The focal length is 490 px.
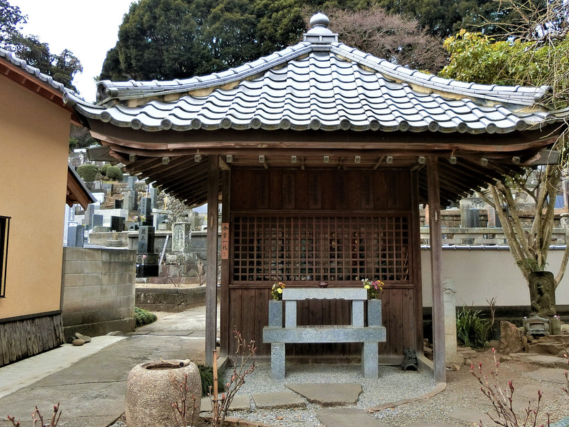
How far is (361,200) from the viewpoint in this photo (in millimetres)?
7745

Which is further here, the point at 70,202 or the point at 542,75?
the point at 70,202

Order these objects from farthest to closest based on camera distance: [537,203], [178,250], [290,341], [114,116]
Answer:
[178,250], [537,203], [290,341], [114,116]

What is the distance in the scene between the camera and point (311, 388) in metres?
6.13

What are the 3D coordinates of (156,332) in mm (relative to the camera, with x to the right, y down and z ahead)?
(-3091, 2891, 12346)

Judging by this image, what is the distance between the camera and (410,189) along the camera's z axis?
768 centimetres

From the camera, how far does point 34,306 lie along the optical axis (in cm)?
928

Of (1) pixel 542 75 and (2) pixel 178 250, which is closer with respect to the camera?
(1) pixel 542 75

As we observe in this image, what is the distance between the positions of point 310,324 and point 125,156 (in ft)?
12.2

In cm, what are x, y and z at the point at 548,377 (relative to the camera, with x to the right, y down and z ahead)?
(383, 239, 699)

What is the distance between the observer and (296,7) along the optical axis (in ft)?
105

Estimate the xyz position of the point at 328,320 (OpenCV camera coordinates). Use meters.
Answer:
(0.69, 1.66, 7.70)

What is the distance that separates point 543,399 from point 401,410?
1919mm

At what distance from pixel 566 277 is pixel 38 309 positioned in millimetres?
11815

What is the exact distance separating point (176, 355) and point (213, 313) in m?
2.67

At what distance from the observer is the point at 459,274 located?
11.5 m

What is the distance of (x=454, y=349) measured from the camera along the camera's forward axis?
7791 millimetres

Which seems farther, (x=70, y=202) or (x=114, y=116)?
(x=70, y=202)

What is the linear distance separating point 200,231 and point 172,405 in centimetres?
1981

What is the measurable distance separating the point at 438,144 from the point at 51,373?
21.5ft

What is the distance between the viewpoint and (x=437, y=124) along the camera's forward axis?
544 cm

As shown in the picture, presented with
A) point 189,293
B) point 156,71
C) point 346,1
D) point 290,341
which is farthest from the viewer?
point 156,71

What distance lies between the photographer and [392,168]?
25.3ft
